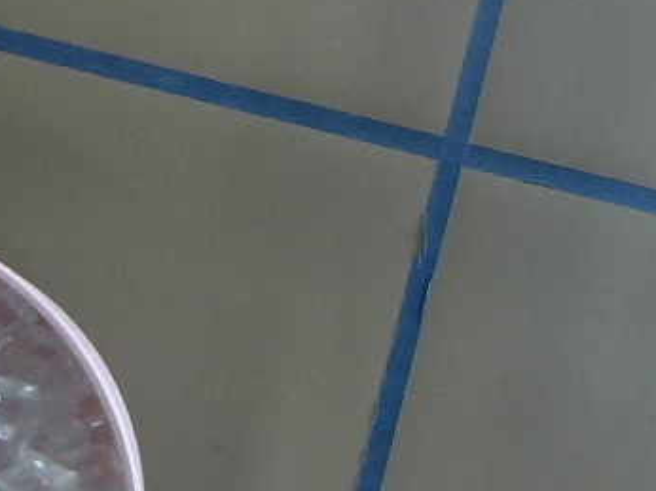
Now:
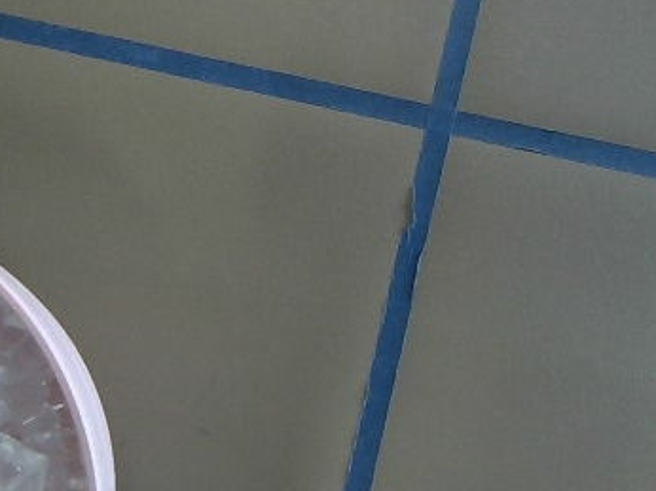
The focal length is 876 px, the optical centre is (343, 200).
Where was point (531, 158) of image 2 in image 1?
[537, 191]
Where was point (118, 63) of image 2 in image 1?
[141, 86]
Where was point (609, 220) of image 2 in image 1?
[609, 252]
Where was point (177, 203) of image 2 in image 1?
[196, 225]
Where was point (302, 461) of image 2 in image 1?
[312, 476]
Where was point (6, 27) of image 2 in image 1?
[31, 47]
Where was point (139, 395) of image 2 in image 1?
[155, 410]
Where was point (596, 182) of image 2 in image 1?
[597, 216]
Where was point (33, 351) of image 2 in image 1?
[63, 370]
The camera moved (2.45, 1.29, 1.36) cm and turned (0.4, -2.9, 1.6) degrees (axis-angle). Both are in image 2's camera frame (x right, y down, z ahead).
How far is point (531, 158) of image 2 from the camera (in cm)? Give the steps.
Match in image 1: (537, 191)
Lens distortion: small
With the camera's turn undone = (537, 191) rotated by (-0.4, 2.9, -1.6) degrees = (584, 191)
Parallax in x = 584 - 531 = 53 px
Pixels from centre = 584 - 343 = 241 px
Depth = (focal length * move right - pixels from centre * move ahead) / parallax = (876 * 2.45 - 241 * 1.36) / 53 = (2146.2 - 327.76) / 53 = 1818.44 / 53 = 34.3 cm
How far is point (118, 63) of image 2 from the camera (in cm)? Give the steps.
Match in image 1: (141, 86)
Lens distortion: small
With the camera's turn undone = (141, 86) rotated by (-0.4, 2.9, -1.6) degrees = (184, 98)
Parallax in x = 184 - 118 = 66 px
Pixels from centre = 184 - 343 = -159 px
Depth = (focal length * move right - pixels from centre * move ahead) / parallax = (876 * 2.45 - (-159) * 1.36) / 66 = (2146.2 - (-216.24)) / 66 = 2362.44 / 66 = 35.8 cm
